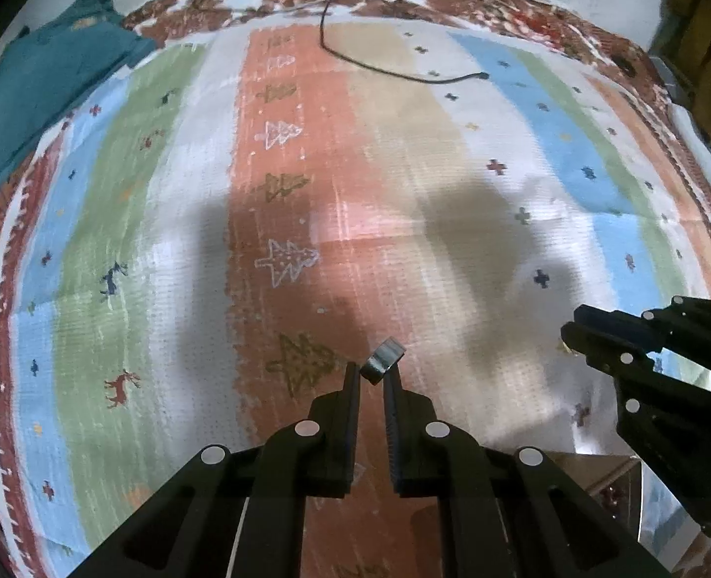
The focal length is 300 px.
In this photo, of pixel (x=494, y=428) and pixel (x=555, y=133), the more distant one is pixel (x=555, y=133).
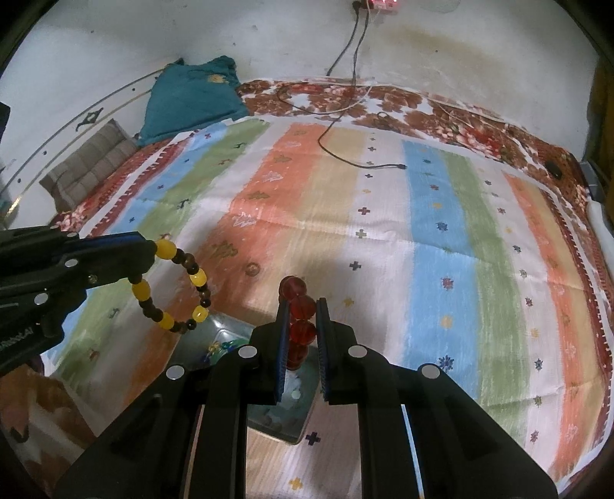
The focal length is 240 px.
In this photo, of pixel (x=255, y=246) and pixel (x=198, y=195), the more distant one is pixel (x=198, y=195).
